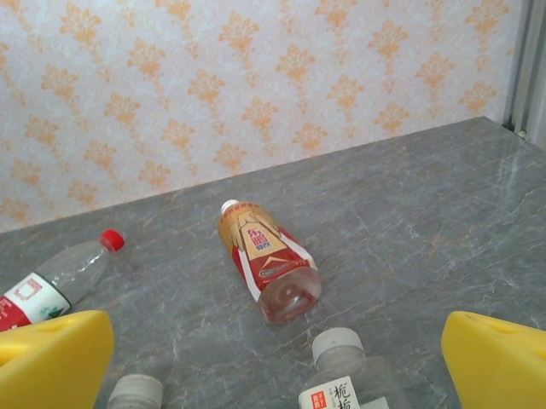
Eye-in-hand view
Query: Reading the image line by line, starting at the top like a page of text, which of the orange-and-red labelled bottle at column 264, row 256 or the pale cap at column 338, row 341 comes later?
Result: the pale cap
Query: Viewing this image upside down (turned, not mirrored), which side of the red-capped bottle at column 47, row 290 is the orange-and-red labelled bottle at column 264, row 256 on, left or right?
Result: left
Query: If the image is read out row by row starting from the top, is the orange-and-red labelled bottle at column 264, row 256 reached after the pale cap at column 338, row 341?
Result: no
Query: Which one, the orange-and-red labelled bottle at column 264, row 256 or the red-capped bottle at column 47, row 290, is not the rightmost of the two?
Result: the red-capped bottle
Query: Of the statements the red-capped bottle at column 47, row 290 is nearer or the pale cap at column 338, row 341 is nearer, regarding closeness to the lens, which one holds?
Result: the pale cap is nearer
